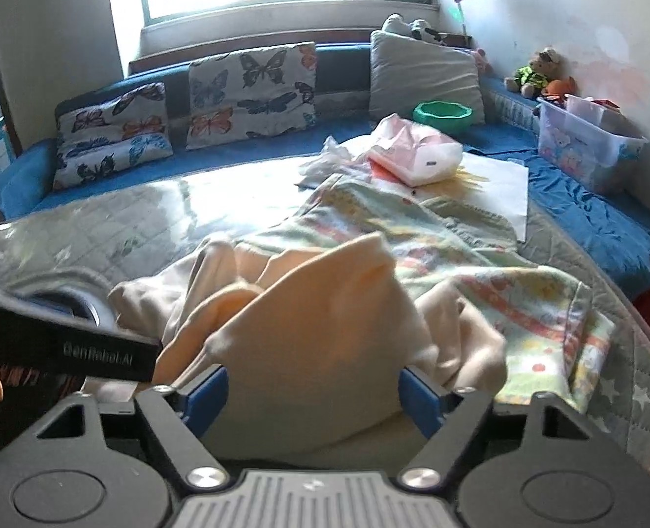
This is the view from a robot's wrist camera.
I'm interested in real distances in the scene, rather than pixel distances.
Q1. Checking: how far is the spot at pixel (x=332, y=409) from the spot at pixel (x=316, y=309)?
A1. 5.2 cm.

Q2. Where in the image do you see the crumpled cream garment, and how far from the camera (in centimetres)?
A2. (x=314, y=316), 17.8 cm

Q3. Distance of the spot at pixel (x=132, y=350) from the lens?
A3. 12.5 cm.

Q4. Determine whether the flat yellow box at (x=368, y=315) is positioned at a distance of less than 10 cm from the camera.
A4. I can't answer that: there isn't a flat yellow box in the photo.

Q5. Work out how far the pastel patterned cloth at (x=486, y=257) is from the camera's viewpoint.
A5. 30.1 cm.

